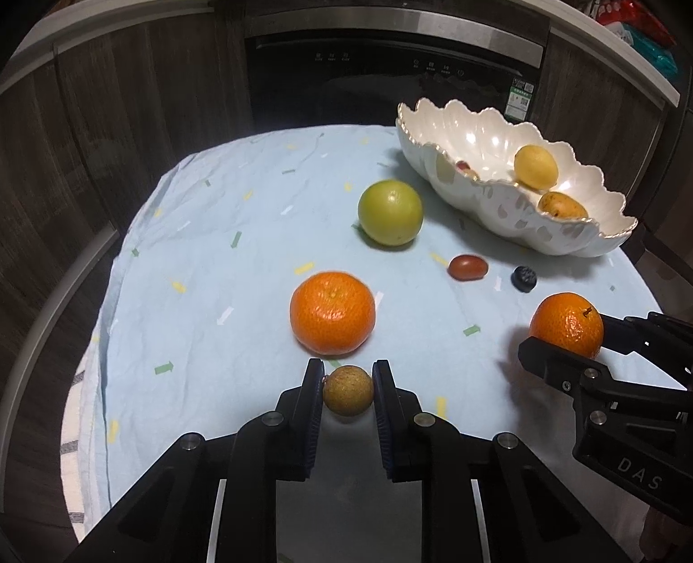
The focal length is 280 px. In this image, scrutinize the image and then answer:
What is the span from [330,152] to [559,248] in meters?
0.268

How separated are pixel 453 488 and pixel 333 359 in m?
0.105

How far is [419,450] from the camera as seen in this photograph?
0.067 metres

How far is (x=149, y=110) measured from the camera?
1.038 feet

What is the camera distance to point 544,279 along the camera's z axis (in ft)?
0.629

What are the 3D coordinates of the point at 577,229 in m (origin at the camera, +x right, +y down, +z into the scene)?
(0.160, -0.040, 0.140)

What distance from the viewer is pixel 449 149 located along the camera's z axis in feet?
1.002

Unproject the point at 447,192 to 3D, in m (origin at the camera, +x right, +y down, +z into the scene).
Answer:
(0.080, -0.072, 0.203)

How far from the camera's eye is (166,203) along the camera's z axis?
0.784ft

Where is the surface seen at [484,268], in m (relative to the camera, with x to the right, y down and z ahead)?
(0.101, -0.011, 0.184)

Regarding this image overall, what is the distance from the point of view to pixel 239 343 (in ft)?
0.492

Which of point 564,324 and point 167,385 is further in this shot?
point 167,385

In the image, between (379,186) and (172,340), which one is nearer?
(172,340)

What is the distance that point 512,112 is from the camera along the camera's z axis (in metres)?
0.385

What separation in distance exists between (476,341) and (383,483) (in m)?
0.101

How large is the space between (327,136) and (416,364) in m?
0.323

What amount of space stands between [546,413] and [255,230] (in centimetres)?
24.8

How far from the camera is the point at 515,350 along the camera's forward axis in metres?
0.152

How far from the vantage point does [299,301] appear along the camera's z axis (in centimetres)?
13.5

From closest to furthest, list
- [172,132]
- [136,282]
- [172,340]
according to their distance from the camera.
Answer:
[172,340], [136,282], [172,132]

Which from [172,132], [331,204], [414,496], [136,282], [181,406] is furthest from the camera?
[172,132]

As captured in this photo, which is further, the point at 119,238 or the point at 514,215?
the point at 119,238
